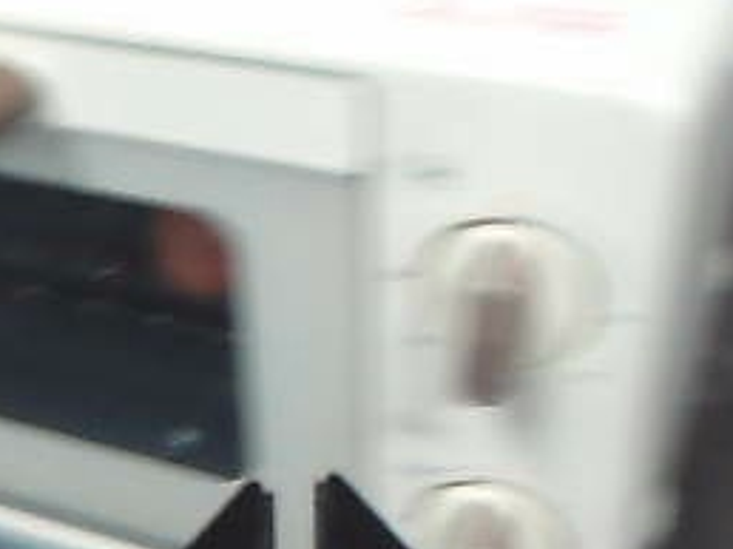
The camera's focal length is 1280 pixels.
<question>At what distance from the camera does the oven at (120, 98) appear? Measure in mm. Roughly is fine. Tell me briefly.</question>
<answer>The oven at (120, 98) sits about 283 mm away.</answer>
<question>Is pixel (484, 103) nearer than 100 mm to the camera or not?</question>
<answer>No.</answer>
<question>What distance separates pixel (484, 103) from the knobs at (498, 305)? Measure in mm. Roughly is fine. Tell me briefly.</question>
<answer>That's roughly 40 mm.</answer>
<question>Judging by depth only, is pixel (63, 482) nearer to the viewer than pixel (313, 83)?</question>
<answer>No.</answer>
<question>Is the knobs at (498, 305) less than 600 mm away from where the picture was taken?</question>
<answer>Yes.</answer>
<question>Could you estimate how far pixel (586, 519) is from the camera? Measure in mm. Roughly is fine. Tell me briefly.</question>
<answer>Estimated at 304 mm.</answer>
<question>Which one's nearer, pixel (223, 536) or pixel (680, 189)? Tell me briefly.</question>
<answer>Pixel (223, 536) is nearer the lens.</answer>
